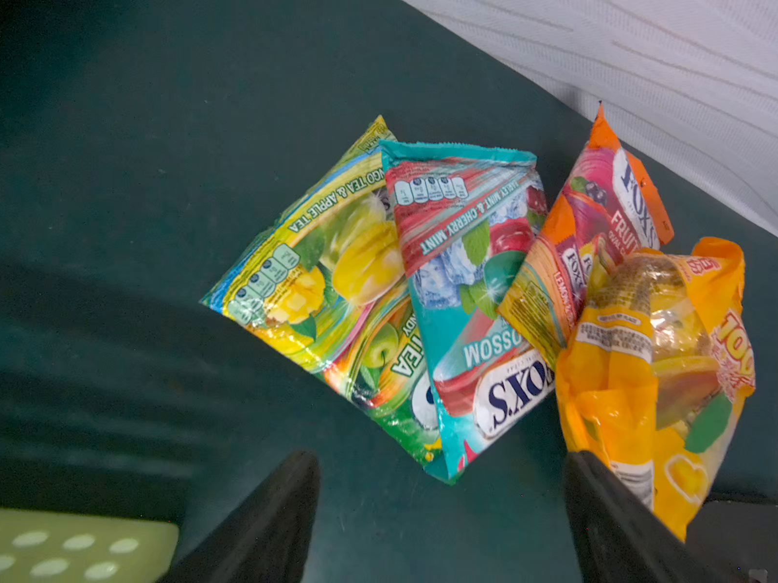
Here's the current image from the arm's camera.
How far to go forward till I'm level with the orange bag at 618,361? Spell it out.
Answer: seventy-four millimetres
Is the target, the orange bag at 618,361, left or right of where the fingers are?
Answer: right
